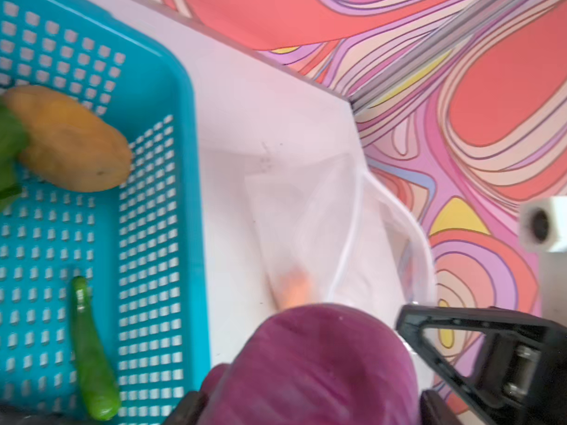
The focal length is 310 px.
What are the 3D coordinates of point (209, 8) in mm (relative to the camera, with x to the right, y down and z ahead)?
(-106, -281, 492)

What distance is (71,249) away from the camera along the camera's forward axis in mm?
275

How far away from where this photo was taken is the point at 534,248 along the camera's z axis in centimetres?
18.9

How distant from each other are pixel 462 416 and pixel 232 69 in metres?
0.754

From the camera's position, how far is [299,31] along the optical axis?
0.566 meters

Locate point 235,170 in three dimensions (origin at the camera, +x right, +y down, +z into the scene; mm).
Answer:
(-62, -52, 434)

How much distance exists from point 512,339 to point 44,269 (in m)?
0.335

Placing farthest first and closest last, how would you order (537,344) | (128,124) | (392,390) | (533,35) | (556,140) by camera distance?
(533,35), (556,140), (128,124), (537,344), (392,390)

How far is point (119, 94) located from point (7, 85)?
2.94 inches

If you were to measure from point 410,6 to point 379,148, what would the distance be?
27.3 centimetres

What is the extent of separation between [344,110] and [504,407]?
632 mm

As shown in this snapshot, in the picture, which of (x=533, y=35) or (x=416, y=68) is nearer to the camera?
(x=533, y=35)

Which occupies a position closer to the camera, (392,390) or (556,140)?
(392,390)

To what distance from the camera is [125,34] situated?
0.258m

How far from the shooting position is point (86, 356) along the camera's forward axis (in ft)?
0.799

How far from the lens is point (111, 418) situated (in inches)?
9.75

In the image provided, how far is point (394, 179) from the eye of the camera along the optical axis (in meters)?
0.719

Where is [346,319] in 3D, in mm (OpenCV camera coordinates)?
(16, 26, 77)

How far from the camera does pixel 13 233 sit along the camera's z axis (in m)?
0.256

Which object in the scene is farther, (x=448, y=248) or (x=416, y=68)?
(x=416, y=68)

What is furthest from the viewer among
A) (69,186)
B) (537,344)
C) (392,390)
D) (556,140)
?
(556,140)

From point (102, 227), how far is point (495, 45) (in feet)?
2.305

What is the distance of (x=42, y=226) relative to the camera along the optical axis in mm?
269
